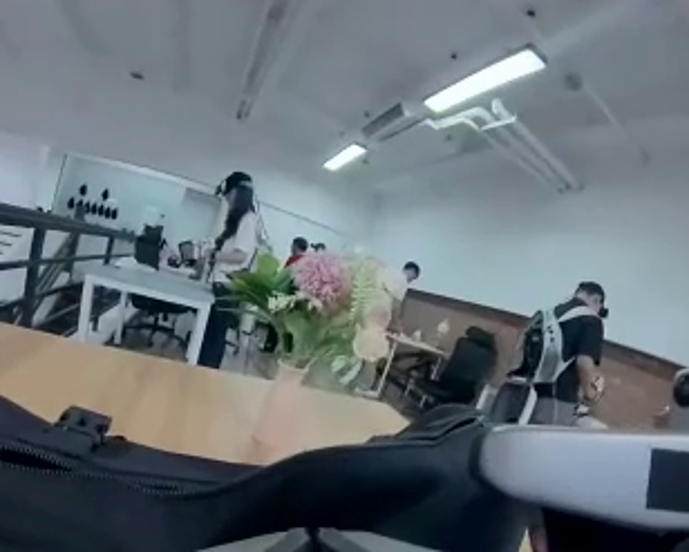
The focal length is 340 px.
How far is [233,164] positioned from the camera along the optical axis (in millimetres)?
5636

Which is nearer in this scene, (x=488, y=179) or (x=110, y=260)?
(x=110, y=260)

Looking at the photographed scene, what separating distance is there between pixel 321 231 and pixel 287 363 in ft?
18.823

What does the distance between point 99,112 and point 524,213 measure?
6.291m

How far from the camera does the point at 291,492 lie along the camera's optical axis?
14.4 cm

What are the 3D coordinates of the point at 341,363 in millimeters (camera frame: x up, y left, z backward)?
(-100, 3, -383)

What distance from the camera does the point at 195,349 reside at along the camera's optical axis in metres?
1.876

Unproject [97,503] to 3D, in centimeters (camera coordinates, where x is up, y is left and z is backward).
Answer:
(-8.8, 10.1, -9.4)

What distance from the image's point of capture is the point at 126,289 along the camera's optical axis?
68.35 inches

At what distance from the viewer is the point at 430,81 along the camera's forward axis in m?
3.526

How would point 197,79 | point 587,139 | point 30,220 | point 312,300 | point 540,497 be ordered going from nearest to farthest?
point 540,497 < point 312,300 < point 30,220 < point 587,139 < point 197,79

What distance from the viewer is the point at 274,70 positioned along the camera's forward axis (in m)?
3.984

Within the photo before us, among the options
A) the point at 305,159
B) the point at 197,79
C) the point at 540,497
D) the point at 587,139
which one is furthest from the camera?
the point at 305,159

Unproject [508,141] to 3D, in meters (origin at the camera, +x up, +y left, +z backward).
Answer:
(1.210, -1.419, -2.890)

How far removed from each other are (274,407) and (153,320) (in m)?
3.502

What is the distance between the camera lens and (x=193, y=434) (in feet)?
1.323

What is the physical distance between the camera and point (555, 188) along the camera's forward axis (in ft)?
10.708

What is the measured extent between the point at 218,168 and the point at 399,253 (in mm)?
3294

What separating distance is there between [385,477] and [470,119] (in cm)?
321.7

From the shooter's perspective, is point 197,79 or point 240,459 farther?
point 197,79

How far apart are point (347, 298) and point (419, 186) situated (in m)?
5.444

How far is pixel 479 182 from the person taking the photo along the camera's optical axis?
14.330ft

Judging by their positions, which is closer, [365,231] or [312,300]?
[312,300]
